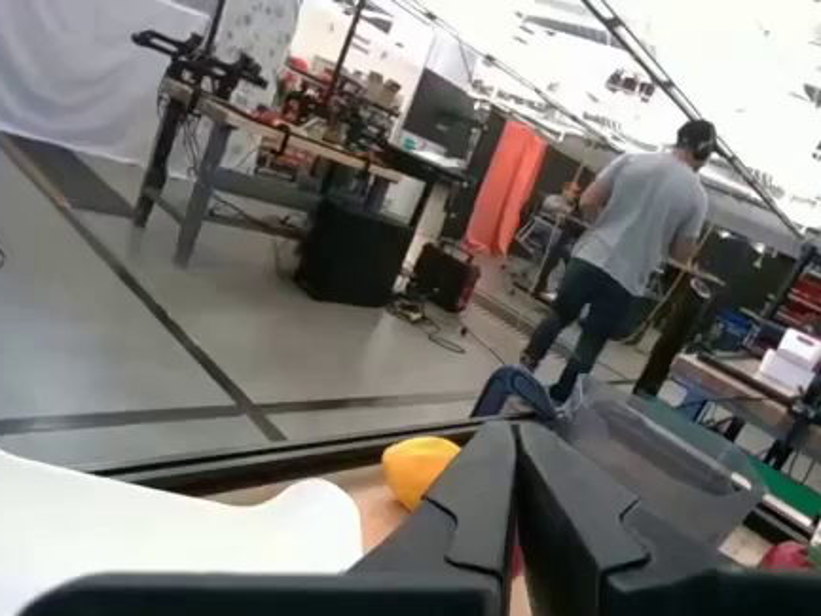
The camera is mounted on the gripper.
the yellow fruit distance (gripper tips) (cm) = 33.0
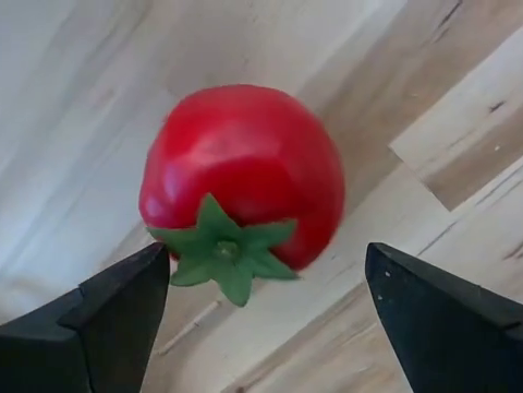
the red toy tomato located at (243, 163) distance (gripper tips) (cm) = 3.2
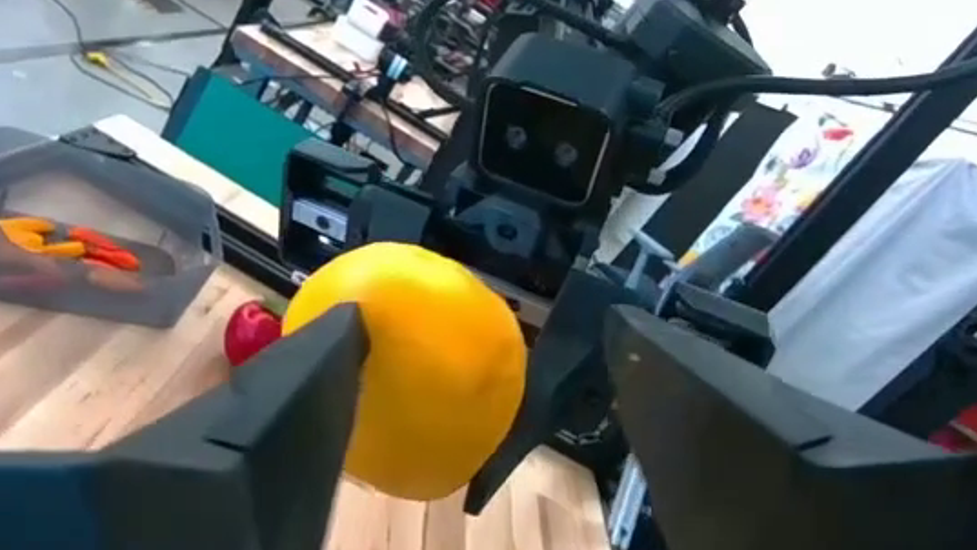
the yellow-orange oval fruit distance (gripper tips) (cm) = 1.2
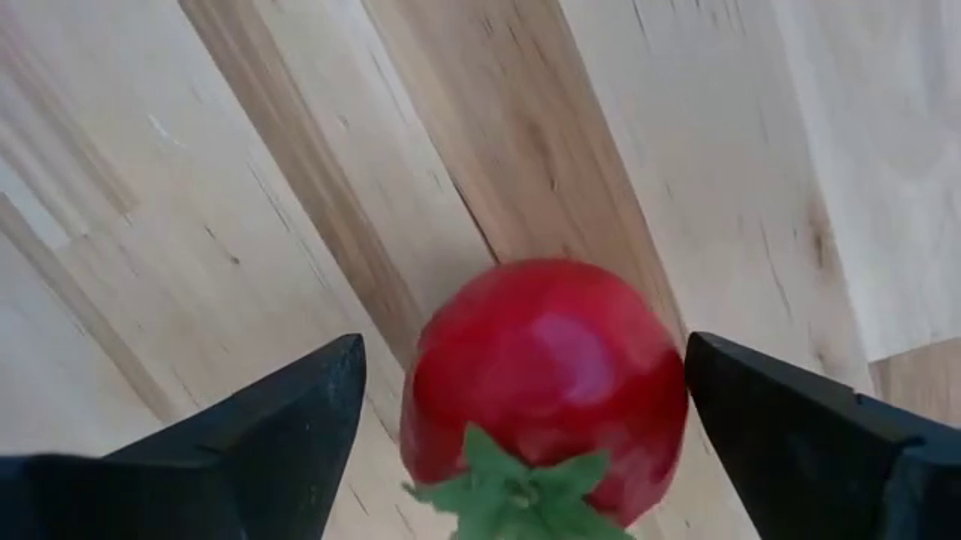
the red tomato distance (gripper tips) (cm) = 1.8
